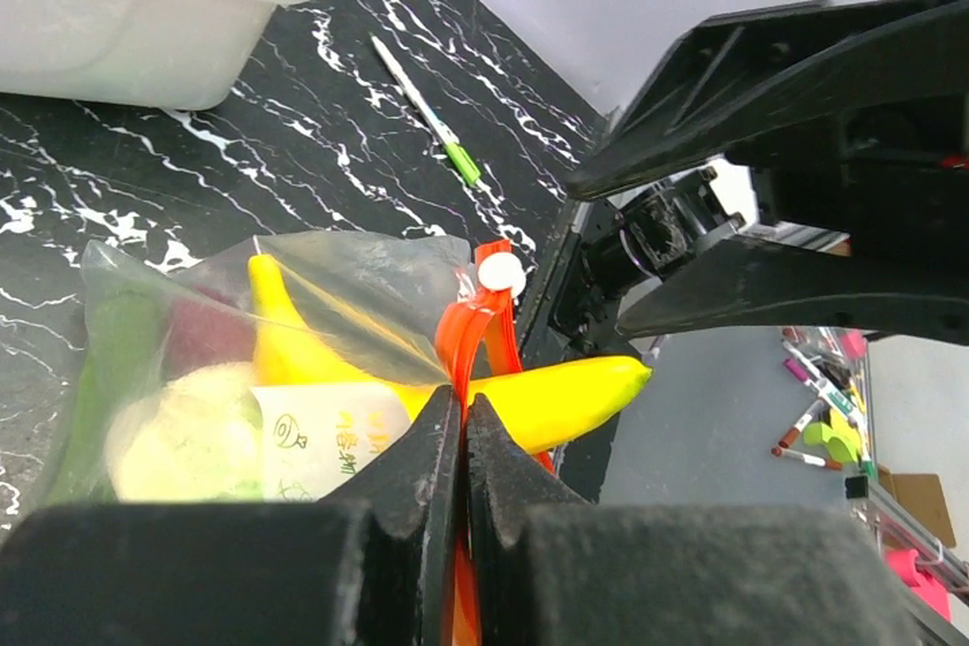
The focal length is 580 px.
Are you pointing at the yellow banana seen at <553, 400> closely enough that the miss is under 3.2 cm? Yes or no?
No.
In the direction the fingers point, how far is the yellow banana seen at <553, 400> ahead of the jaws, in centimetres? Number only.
3.0
